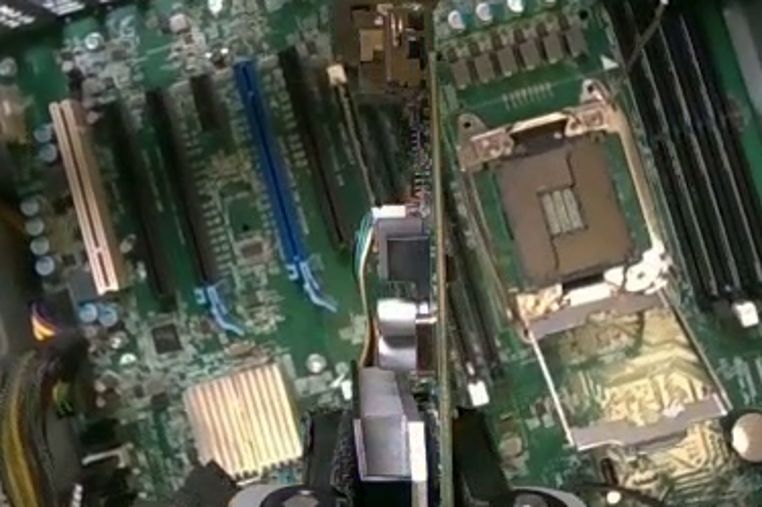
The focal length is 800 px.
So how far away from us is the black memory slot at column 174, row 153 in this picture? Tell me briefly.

0.350 metres.

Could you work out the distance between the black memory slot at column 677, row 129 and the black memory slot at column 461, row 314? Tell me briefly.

Just about 0.122 metres.

